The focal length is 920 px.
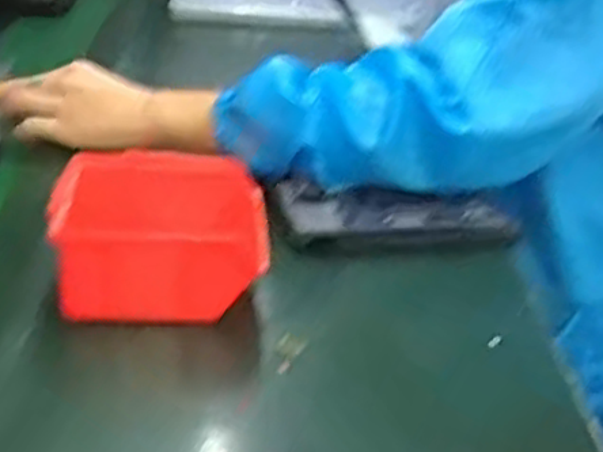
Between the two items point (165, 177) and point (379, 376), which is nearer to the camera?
point (379, 376)

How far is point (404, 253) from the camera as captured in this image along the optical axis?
0.663 metres

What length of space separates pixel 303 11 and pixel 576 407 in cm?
76.2

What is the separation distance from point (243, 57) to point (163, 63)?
12.7 cm

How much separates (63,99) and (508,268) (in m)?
0.412

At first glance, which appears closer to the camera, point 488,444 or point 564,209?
point 488,444

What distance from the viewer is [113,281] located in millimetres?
558

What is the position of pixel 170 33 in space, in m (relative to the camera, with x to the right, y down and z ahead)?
(-0.181, -0.265, 1.269)

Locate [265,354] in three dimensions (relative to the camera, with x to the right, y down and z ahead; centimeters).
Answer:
(-2.3, 8.1, 57.2)

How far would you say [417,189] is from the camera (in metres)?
0.728

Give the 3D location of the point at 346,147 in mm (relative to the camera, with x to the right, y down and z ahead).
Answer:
(35, -61, 716)

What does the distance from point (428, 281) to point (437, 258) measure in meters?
0.034

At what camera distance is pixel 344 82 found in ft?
2.462

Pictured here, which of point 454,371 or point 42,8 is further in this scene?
point 42,8

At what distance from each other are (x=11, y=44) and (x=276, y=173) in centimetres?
69.7

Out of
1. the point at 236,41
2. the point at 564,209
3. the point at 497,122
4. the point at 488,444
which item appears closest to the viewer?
the point at 488,444

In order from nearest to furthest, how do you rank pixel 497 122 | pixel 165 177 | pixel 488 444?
pixel 488 444 < pixel 165 177 < pixel 497 122

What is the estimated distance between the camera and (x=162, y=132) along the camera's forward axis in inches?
30.84

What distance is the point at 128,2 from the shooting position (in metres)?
1.303

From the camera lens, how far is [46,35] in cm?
128.3

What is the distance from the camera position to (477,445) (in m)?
0.504

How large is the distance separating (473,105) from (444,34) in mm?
74

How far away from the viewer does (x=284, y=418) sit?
523mm
